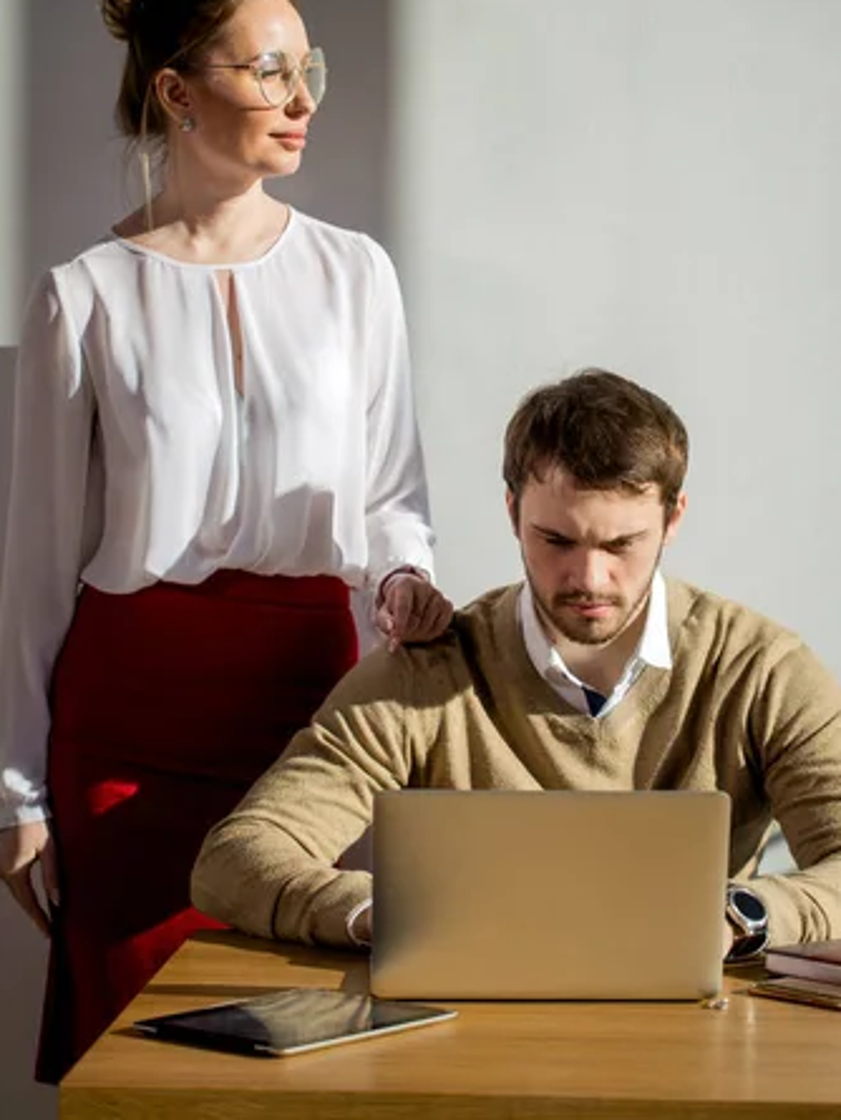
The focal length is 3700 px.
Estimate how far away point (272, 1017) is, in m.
3.45
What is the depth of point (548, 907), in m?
3.55
